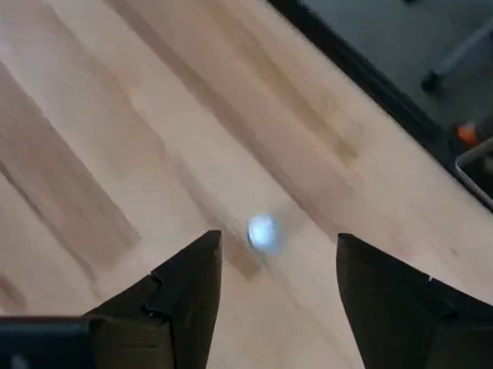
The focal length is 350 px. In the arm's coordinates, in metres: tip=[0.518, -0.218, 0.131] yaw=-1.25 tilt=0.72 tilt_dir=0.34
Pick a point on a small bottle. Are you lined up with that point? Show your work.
Small bottle: at (261, 232)
Spot straight below the gripper: (274, 286)
Offset right in the image ≈ -0.008 m
Offset up in the image ≈ 0.024 m
Image right, in the arm's axes = (cos(yaw), sin(yaw)) = (cos(-1.25), sin(-1.25)) = (0.315, -0.949)
Image up, in the arm's axes = (-sin(yaw), cos(yaw)) = (0.949, 0.315)
Move = offset right × image right + offset up × image up = -0.008 × (0.315, -0.949) + 0.024 × (0.949, 0.315) = (0.020, 0.015) m
Target = tip + move = (0.518, -0.218) + (0.020, 0.015) = (0.538, -0.203) m
Length of the move = √(0.020² + 0.015²) = 0.025 m
Lined up (within 0.02 m)? 0.025 ≥ 0.02, so no
